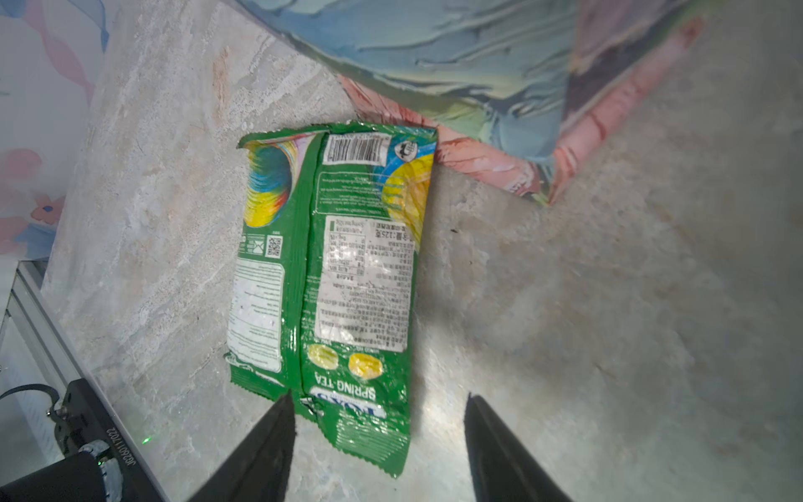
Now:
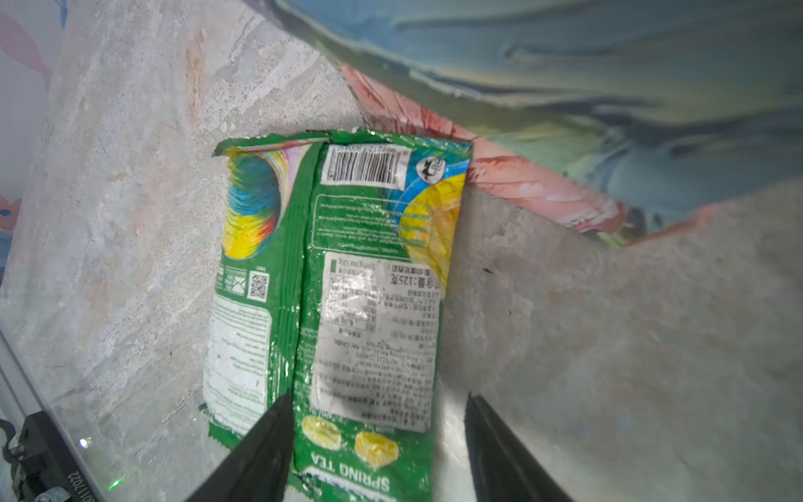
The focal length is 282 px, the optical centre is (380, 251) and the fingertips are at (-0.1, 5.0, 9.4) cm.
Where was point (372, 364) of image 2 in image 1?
[361, 299]
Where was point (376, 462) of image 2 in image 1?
[365, 376]
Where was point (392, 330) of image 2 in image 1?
[376, 273]
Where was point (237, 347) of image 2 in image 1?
[257, 296]
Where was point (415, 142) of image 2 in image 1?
[394, 130]
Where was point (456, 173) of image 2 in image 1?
[425, 153]
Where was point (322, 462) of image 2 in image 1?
[323, 381]
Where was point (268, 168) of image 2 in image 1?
[281, 155]
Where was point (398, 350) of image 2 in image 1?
[381, 288]
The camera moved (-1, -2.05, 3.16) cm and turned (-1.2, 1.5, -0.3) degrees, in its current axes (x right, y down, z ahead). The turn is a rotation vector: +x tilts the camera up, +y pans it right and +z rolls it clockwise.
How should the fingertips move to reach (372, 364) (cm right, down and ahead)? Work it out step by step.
Match in image 1: (361, 299)
Lens distortion: small
With the camera's turn undone = (361, 299) rotated by (1.2, -1.5, 0.3) degrees = (353, 293)
Parallax in y = 293 - 364 = -71 px
Pixels from centre = 293 - 251 = 42 px
Depth = (focal length * move down - pixels from centre * move ahead) / parallax = (282 * (-2.05) - 42 * 3.16) / (-71) = (-578.1 - 132.72) / (-71) = -710.82 / (-71) = 10.0 cm
Right of the camera: about -0.3 cm
Down from the camera: about 3.7 cm
Offset = (right, down, depth) - fingertips = (-0.3, 3.7, 10.0) - (-0.1, 5.0, 9.4) = (-0.2, -1.3, 0.6) cm
Would closing now pinch that exact spot? maybe
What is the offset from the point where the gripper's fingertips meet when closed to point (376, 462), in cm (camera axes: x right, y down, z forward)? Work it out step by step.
Match in image 1: (365, 376)
Lens distortion: small
With the camera's turn undone = (365, 376) rotated by (1.2, -1.5, 0.3) degrees = (357, 369)
Parallax in y = 369 - 462 = -93 px
Pixels from centre = 369 - 251 = 118 px
Depth = (focal length * move down - pixels from centre * move ahead) / parallax = (282 * (-2.05) - 118 * 3.16) / (-93) = (-578.1 - 372.88) / (-93) = -950.98 / (-93) = 10.2 cm
Right of the camera: about -0.1 cm
Down from the camera: about 7.2 cm
Offset = (right, down, depth) - fingertips = (-0.1, 7.2, 10.2) - (-0.1, 5.0, 9.4) = (0.0, 2.2, 0.8) cm
Would closing now pinch that exact spot? no
